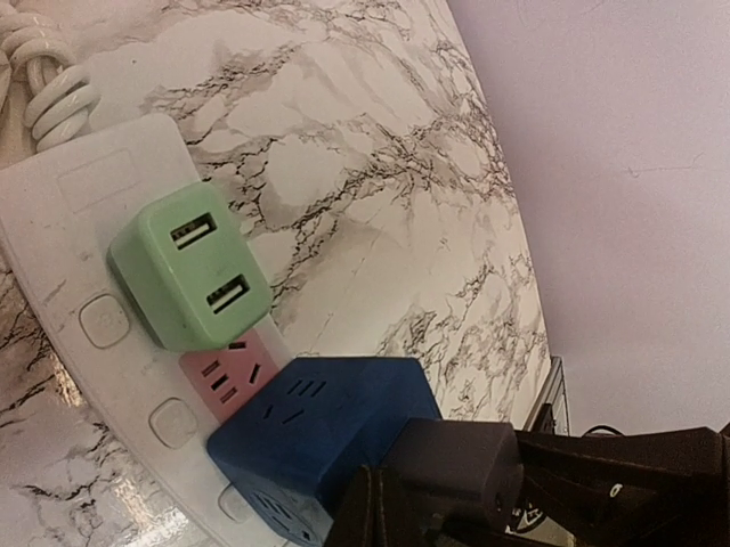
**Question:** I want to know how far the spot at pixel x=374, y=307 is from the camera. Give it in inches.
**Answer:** 9.9 inches

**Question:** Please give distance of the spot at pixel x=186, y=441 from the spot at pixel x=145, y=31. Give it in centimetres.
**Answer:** 19.2 centimetres

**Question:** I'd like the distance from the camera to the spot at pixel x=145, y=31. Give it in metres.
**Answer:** 0.144 metres

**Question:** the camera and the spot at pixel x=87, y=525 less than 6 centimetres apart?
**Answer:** No

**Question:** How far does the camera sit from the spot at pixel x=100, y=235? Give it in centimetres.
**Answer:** 10.4 centimetres

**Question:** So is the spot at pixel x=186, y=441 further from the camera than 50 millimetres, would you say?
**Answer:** Yes

